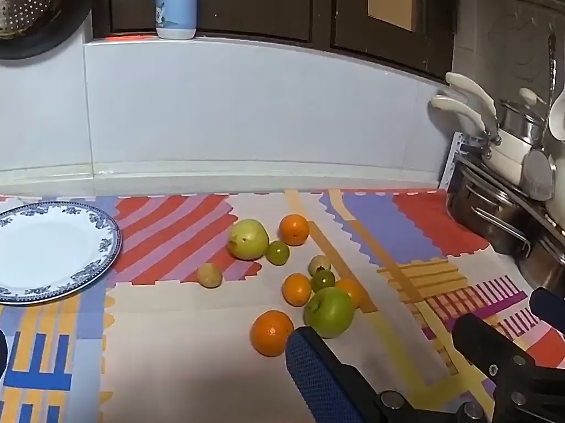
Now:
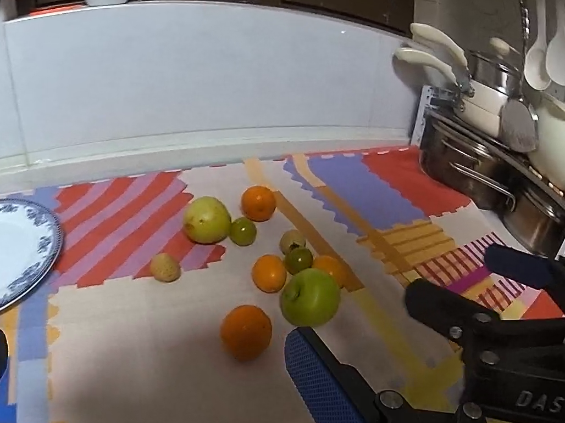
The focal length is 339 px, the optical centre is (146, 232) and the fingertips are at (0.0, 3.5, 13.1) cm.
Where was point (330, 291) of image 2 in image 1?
[346, 307]
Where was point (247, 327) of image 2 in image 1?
[273, 329]
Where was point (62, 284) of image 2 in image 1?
[118, 280]
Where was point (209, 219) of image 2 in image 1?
[251, 238]
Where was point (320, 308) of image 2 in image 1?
[335, 320]
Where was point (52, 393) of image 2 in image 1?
[104, 367]
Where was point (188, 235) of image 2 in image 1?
[230, 251]
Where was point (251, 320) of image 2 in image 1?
[278, 323]
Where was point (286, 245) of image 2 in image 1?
[314, 268]
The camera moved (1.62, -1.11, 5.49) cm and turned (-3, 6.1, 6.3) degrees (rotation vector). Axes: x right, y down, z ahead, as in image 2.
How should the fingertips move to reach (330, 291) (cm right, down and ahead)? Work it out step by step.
Match in image 1: (346, 307)
Lens distortion: too large to triangulate
Estimated depth ≈ 23.8 cm
Right of the camera ≈ 14.7 cm
Down from the camera ≈ 4.6 cm
From the fingertips = (right, down, depth) - fingertips = (14.7, 4.6, 23.8) - (0.0, 3.5, 13.1) = (14.7, 1.1, 10.7) cm
Is that point where the fingertips would close? no
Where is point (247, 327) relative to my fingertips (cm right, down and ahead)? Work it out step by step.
Match in image 1: (273, 329)
Lens distortion: too large to triangulate
Estimated depth ≈ 22.7 cm
Right of the camera ≈ 7.2 cm
Down from the camera ≈ 6.7 cm
From the fingertips = (right, down, depth) - fingertips = (7.2, 6.7, 22.7) - (0.0, 3.5, 13.1) = (7.2, 3.2, 9.6) cm
Is that point where the fingertips would close? no
